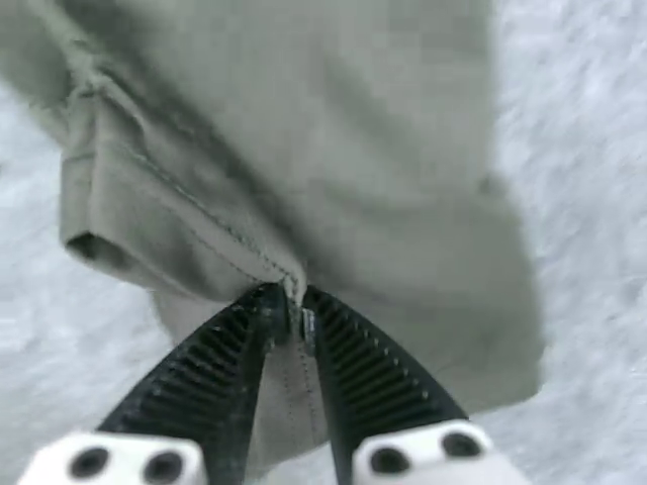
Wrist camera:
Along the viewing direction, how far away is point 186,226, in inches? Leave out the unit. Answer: 5.3
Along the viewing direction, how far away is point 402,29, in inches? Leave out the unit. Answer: 5.1
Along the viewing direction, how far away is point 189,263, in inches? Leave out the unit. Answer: 5.4
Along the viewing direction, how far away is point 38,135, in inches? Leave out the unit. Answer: 5.6
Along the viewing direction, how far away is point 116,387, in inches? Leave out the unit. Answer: 7.4
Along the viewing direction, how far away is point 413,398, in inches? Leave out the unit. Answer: 3.5
